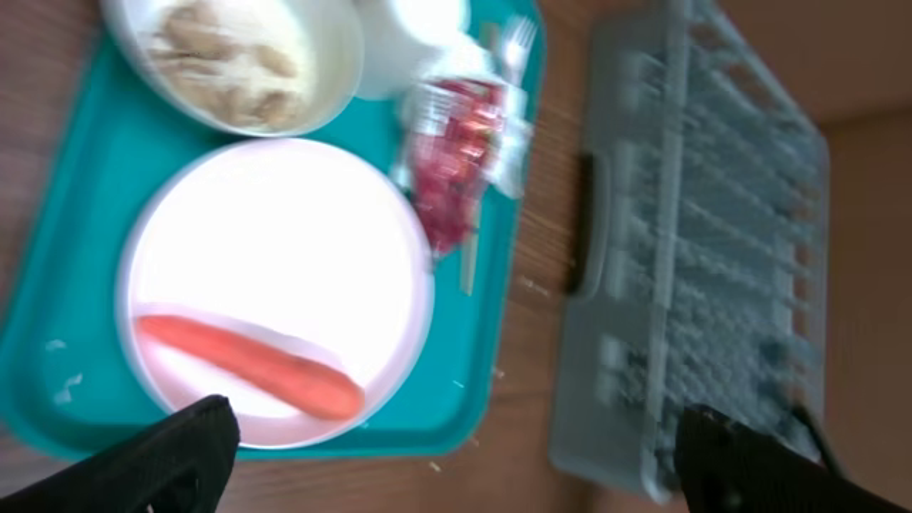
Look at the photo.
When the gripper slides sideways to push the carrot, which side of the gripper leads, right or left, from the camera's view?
left
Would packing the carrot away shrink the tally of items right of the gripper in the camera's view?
no
